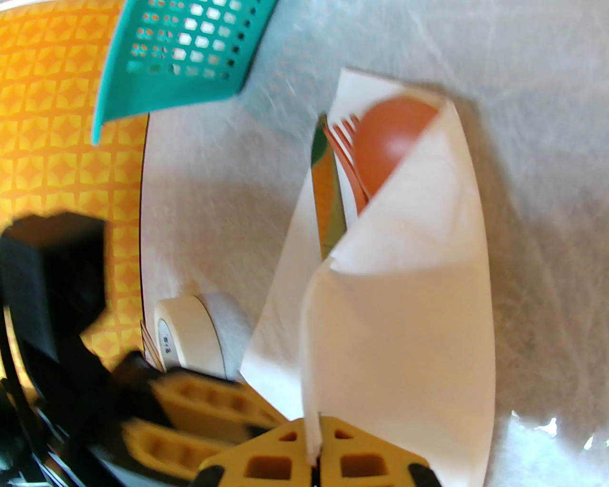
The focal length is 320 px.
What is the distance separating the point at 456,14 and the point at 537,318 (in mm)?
115

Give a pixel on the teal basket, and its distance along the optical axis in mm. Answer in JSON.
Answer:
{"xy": [181, 57], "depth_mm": 150}

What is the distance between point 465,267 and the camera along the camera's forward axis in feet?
0.291

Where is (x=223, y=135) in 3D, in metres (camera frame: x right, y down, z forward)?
(-0.067, -0.099, 0.231)

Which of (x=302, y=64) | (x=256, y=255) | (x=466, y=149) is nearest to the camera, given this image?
(x=466, y=149)

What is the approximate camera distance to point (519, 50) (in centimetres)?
6.9

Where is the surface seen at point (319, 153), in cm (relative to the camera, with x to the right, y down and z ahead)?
(0.5, -5.2, 14.9)

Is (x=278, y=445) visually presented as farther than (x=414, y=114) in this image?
No

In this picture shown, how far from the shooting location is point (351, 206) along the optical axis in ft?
0.442

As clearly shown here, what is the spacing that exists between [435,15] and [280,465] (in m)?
0.162

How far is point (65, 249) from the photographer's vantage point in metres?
0.076

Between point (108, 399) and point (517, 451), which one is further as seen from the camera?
point (108, 399)

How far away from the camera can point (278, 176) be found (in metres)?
0.177

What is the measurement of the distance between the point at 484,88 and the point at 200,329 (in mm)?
264

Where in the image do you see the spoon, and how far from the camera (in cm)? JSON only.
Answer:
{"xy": [387, 143], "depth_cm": 10.4}

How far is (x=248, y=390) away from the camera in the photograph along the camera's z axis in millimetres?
127

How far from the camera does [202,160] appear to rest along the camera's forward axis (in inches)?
10.45

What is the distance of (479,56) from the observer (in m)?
0.081

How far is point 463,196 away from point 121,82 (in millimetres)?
178
